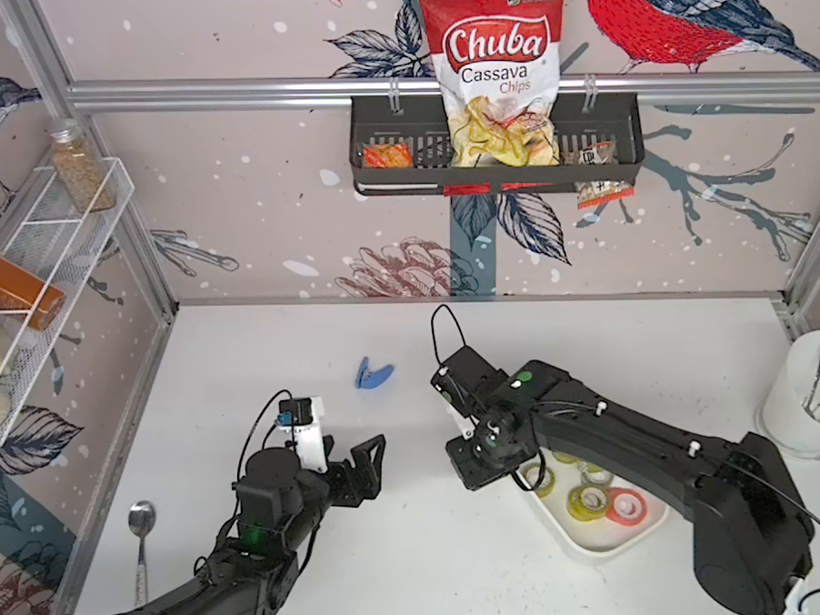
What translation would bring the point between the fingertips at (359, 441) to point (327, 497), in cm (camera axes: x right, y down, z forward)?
-2.3, 5.1, -10.9
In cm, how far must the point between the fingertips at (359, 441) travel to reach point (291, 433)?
13.9
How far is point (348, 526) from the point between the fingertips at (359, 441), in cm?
14.5
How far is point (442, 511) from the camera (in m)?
0.959
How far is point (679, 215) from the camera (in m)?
1.174
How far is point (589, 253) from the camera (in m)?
1.217
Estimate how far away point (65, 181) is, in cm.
86.7
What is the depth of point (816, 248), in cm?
116.5
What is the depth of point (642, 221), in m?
1.177
